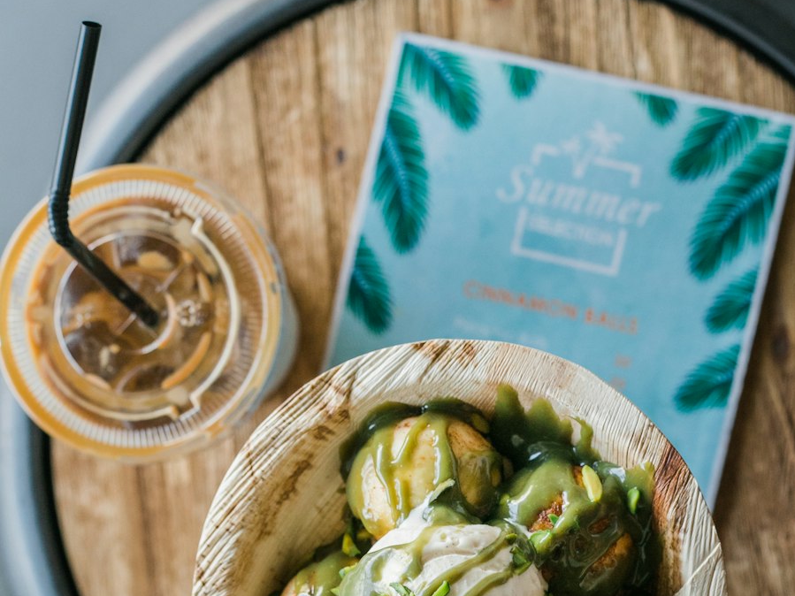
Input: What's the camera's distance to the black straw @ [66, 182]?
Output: 0.538 m
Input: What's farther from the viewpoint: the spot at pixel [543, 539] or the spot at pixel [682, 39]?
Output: the spot at pixel [682, 39]
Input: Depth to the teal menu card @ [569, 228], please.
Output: 0.615 m
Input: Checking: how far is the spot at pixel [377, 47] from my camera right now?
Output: 0.613 m
